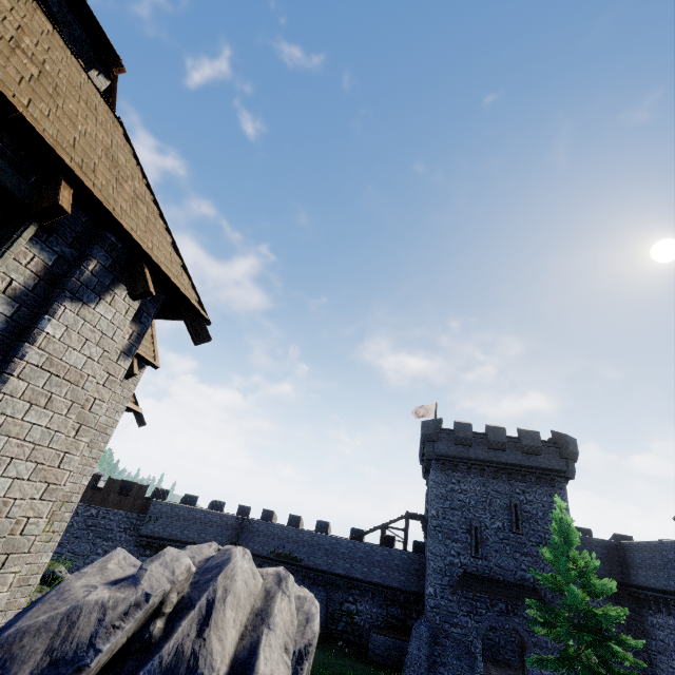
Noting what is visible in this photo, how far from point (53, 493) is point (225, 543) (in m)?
31.3

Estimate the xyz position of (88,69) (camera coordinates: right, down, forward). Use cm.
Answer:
(-602, -648, 815)

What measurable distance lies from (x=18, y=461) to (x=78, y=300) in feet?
6.29

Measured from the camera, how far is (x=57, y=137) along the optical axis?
380cm

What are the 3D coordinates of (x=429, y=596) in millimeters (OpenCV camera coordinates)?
(6494, 18221, 23750)

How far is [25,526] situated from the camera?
13.1 feet

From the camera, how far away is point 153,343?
9.38m

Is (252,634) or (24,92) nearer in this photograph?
(24,92)

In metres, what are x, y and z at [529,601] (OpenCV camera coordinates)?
(9.66, 13.26, 16.94)

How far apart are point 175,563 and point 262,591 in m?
1.77

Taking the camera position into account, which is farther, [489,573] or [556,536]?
[489,573]

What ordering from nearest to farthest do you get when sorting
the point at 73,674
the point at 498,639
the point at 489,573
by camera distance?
the point at 73,674 < the point at 489,573 < the point at 498,639

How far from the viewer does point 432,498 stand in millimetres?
26859

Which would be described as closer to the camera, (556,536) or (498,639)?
(556,536)

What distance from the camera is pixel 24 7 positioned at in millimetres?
4566

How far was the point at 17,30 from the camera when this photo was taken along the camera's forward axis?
4.08 meters

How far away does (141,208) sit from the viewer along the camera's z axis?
559cm

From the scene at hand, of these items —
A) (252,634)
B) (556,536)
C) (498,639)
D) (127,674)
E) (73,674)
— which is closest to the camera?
(73,674)

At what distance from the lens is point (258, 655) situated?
16.7 ft

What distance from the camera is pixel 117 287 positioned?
15.6 ft

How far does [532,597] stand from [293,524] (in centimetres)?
2118

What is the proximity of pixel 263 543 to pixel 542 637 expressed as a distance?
2155cm

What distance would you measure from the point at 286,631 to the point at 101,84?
12616mm
